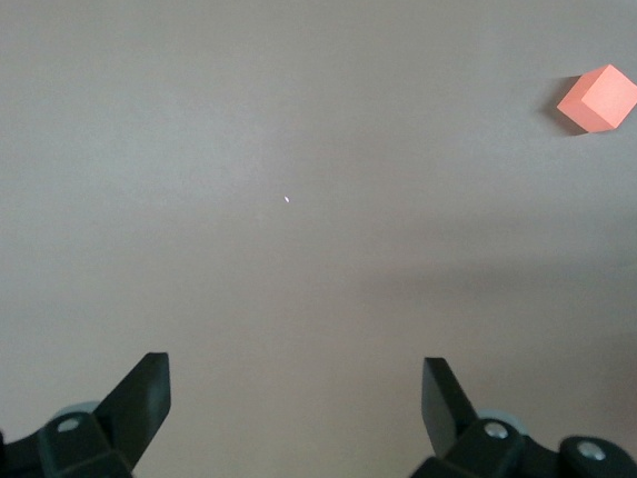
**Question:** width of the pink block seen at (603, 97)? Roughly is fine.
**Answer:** 8 cm.

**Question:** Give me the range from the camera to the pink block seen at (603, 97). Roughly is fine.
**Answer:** 57 cm.

